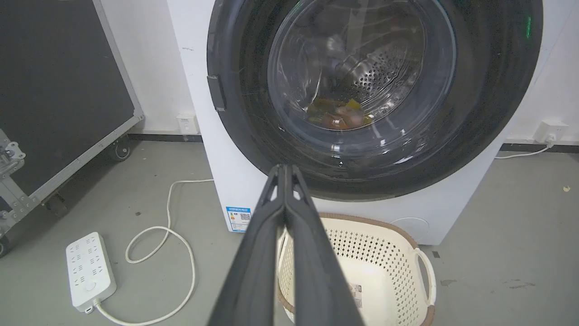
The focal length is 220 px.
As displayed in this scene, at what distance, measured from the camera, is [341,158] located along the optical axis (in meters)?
0.461

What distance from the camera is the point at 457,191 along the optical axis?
49.1 centimetres

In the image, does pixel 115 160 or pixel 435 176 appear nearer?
pixel 435 176

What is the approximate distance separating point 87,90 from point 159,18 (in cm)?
39.7

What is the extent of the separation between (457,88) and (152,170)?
1129 millimetres

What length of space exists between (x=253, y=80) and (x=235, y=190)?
29.3 centimetres

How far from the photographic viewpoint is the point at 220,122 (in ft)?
1.482

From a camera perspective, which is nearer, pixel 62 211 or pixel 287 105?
pixel 287 105

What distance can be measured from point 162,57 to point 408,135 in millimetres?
1018

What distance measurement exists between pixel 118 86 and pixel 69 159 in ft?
1.270

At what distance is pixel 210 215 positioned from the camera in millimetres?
772

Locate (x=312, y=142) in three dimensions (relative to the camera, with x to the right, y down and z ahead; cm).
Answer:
(5.4, -3.3, 47.5)

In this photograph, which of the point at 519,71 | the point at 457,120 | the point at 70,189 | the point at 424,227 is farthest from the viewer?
the point at 70,189

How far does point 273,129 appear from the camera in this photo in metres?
0.440

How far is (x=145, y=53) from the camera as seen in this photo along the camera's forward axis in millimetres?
945

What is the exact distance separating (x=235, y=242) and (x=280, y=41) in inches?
22.43

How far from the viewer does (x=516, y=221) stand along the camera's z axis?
2.260 feet

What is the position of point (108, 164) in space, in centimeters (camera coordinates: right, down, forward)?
(-88.1, 3.4, 107.2)

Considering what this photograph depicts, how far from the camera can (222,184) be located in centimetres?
55.9

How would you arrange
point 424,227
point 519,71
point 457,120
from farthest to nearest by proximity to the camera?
point 424,227 > point 457,120 > point 519,71

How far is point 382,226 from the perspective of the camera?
0.535m

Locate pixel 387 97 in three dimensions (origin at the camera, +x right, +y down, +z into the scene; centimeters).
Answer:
(19.4, -11.6, 42.1)

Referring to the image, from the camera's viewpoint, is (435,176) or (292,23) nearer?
(292,23)
